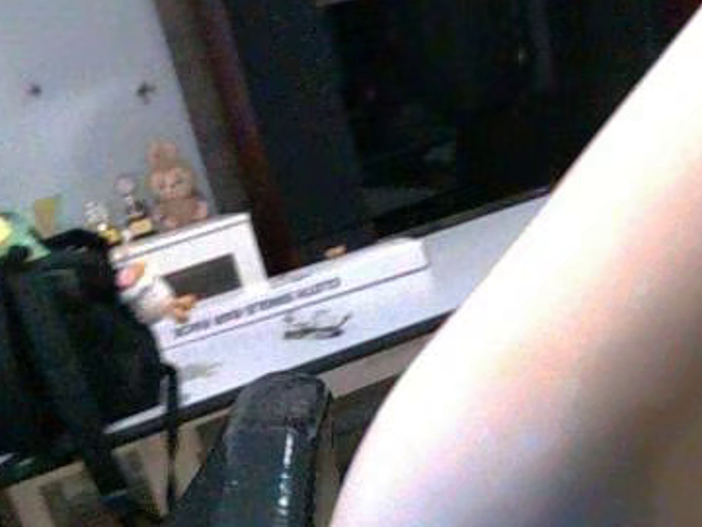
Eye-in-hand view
| the smooth broom handle near column 626, row 399 z-depth | 6 cm |
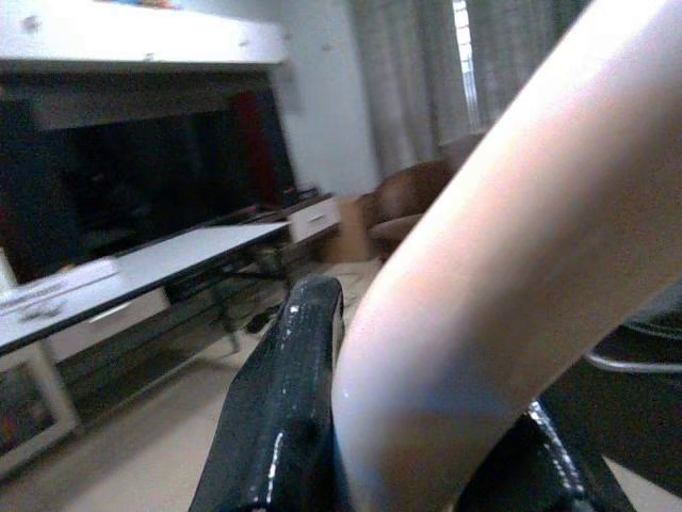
| the pale handle near column 512, row 257 z-depth | 6 cm |
